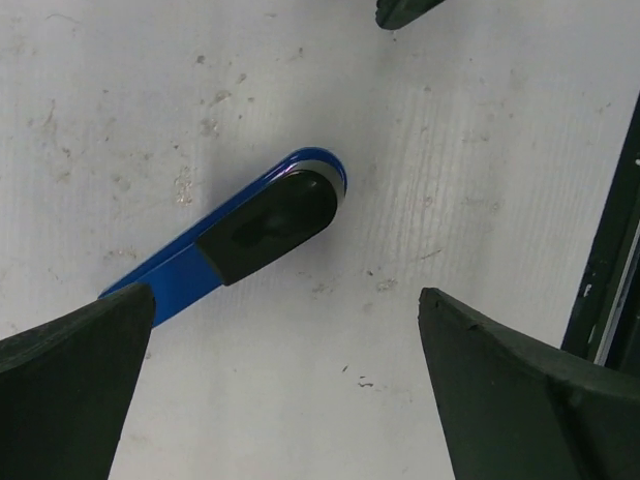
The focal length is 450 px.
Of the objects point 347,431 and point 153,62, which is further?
point 347,431

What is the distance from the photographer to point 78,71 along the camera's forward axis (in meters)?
0.221

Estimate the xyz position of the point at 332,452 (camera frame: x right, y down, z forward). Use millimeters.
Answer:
(7, 132, 276)

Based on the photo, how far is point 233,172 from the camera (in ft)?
0.771

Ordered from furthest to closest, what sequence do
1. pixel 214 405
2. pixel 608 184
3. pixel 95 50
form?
pixel 214 405, pixel 608 184, pixel 95 50

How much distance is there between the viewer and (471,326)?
4.18 inches

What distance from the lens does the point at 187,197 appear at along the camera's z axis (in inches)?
9.33

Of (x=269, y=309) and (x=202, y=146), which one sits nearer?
(x=202, y=146)

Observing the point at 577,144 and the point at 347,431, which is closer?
the point at 577,144

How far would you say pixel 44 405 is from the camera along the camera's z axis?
0.275ft

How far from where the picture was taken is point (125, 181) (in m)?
0.234

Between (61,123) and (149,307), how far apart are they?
0.142 metres

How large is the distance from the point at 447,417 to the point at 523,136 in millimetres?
168

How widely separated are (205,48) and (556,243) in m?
0.213

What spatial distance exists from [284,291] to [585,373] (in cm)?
18.4

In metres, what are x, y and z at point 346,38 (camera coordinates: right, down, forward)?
(0.013, -0.099, 0.222)

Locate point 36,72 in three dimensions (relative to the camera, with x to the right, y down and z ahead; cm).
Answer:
(-14.4, -8.5, 22.0)

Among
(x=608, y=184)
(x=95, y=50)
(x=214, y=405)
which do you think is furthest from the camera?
(x=214, y=405)

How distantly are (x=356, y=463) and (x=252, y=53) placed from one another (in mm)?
246

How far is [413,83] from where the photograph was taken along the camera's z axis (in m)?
0.228

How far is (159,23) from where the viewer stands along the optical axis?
0.713 ft

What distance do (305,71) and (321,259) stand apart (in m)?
0.098

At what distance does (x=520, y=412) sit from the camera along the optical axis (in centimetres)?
8.2
